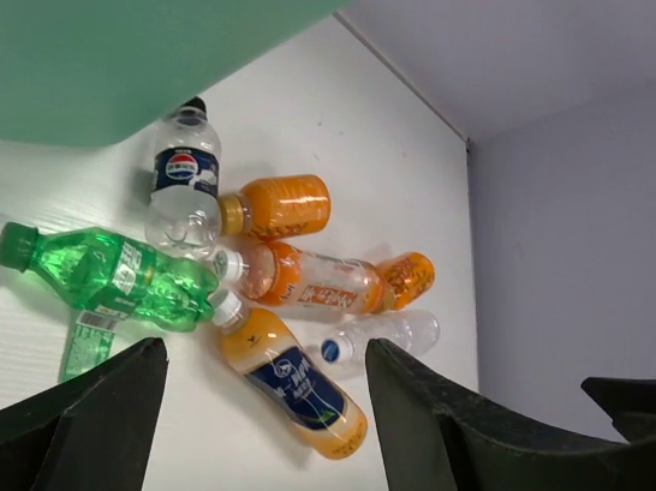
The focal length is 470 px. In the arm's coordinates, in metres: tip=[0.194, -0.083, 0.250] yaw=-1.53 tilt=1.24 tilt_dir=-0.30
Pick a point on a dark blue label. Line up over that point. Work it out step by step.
Dark blue label: at (292, 381)
Spot straight below the gripper: (23, 371)
Error right in the image ≈ 0.215 m
Error up in the image ≈ -0.004 m
Image right, in the arm's axes = (cos(yaw), sin(yaw)) = (cos(-1.53), sin(-1.53)) = (0.041, -0.999)
Image up, in the arm's axes = (-sin(yaw), cos(yaw)) = (0.999, 0.041)
Move = error right * image right + error up * image up = 0.215 * (0.041, -0.999) + (-0.004) * (0.999, 0.041) = (0.005, -0.215) m
Goal = tip + move = (0.194, -0.083) + (0.005, -0.215) = (0.199, -0.298) m
Distance to move = sqrt(0.005^2 + (-0.215)^2) = 0.215 m
Lined up before the move (within 0.02 m)? 0.215 >= 0.02, so no
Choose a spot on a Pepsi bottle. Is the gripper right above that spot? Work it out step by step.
Pepsi bottle: at (185, 215)
Spot straight below the gripper: (23, 371)
Error right in the image ≈ 0.090 m
Error up in the image ≈ 0.123 m
Image right, in the arm's axes = (cos(yaw), sin(yaw)) = (cos(-1.53), sin(-1.53)) = (0.041, -0.999)
Image up, in the arm's axes = (-sin(yaw), cos(yaw)) = (0.999, 0.041)
Move = error right * image right + error up * image up = 0.090 * (0.041, -0.999) + 0.123 * (0.999, 0.041) = (0.127, -0.085) m
Goal = tip + move = (0.194, -0.083) + (0.127, -0.085) = (0.321, -0.168) m
Distance to move = sqrt(0.127^2 + (-0.085)^2) = 0.153 m
Lined up (within 0.02 m)? 0.153 >= 0.02, so no
